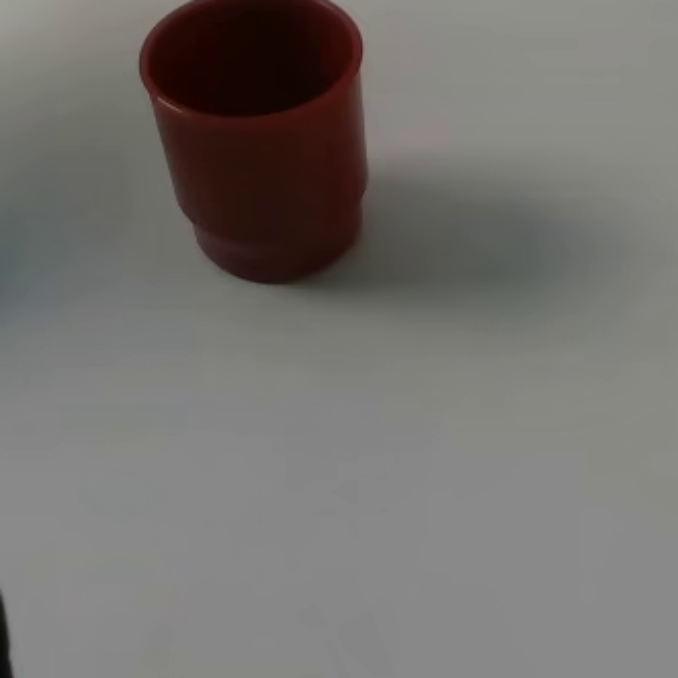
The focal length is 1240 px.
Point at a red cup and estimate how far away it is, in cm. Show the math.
Pixel: (257, 136)
Endpoints: (160, 137), (362, 133)
Apparent span = √((362 − 160)² + (137 − 133)²) = 202 px
Actual span ≈ 6.8 cm
Depth = focal length × actual span / apparent span = 1240 × 6.8 / 202 = 41.7 cm
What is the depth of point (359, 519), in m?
0.398
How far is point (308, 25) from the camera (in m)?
0.437
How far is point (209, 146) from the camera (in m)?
0.402
